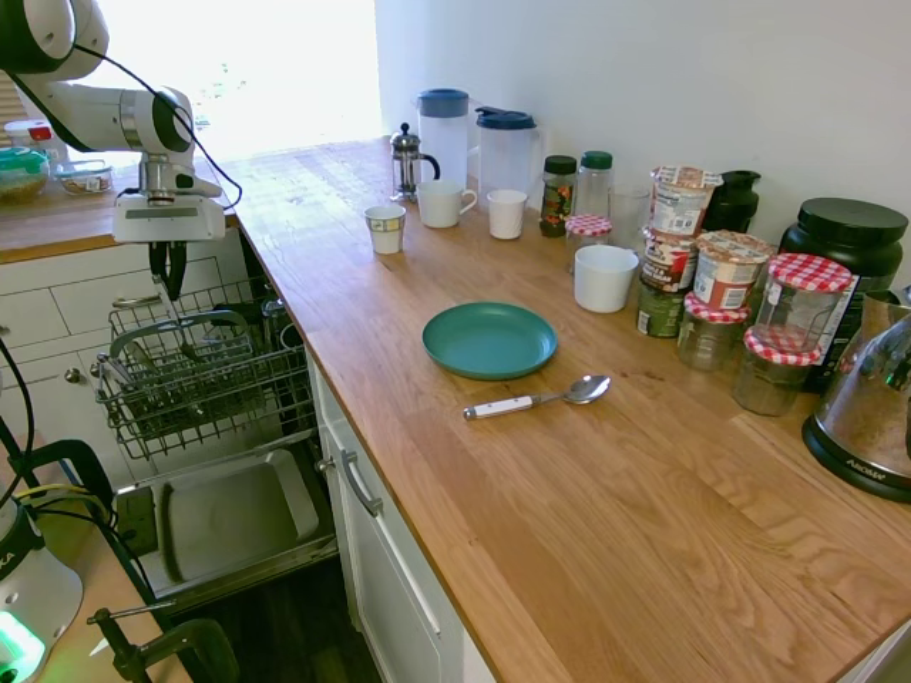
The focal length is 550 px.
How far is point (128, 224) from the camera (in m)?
0.953
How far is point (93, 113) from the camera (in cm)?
81.3
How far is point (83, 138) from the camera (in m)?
0.830
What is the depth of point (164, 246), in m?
0.955
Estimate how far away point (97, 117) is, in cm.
81.5
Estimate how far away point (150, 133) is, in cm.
83.1
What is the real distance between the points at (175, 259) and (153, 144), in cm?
18.9
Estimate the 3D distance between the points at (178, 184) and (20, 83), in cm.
23.8
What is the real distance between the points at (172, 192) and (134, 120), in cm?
13.0
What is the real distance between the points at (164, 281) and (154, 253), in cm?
4.8
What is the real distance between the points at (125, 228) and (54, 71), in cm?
34.8
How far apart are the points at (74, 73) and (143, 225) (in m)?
0.328
